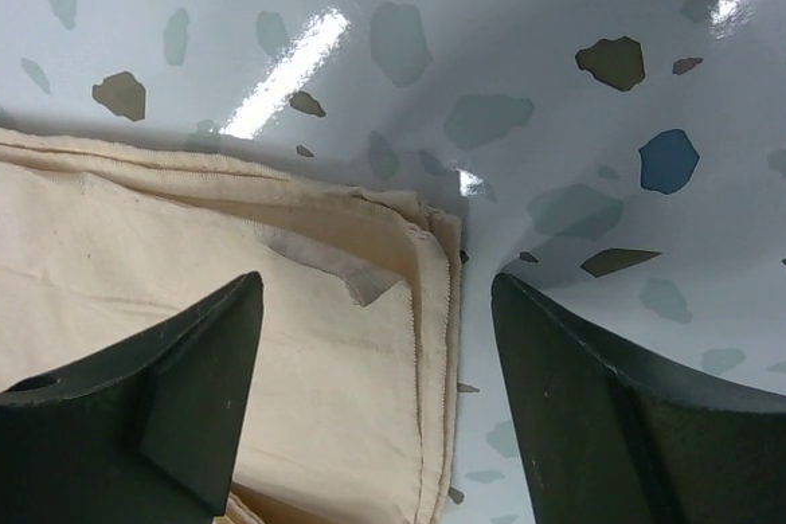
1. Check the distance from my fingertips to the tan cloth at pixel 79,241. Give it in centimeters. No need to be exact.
12 cm
